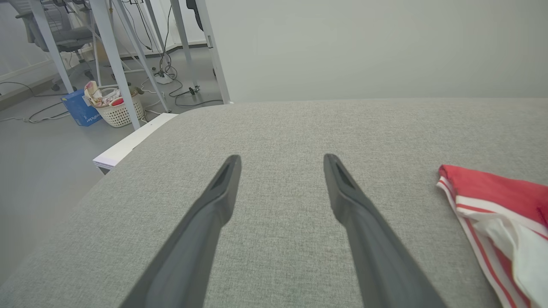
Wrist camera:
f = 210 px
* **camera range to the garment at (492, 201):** 6.6 inches
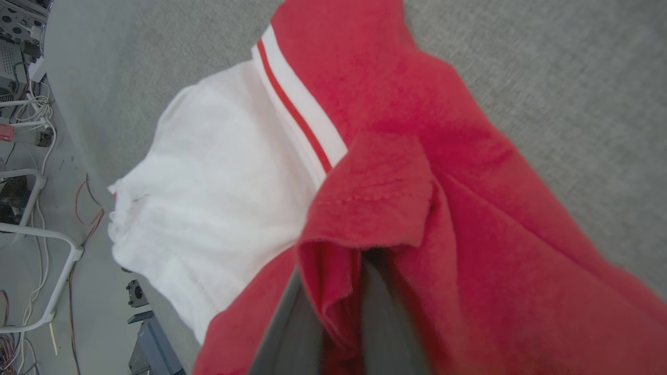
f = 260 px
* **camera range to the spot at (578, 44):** 2.8 inches
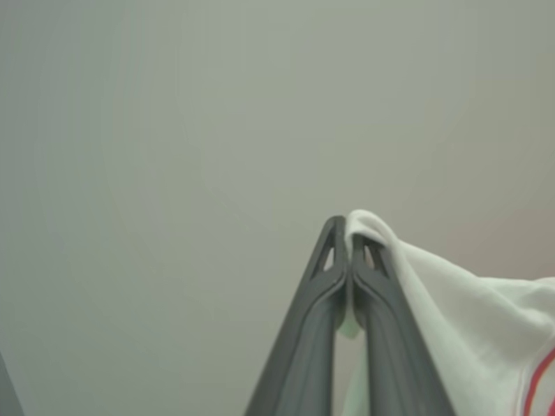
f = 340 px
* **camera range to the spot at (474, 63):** 13.0 inches
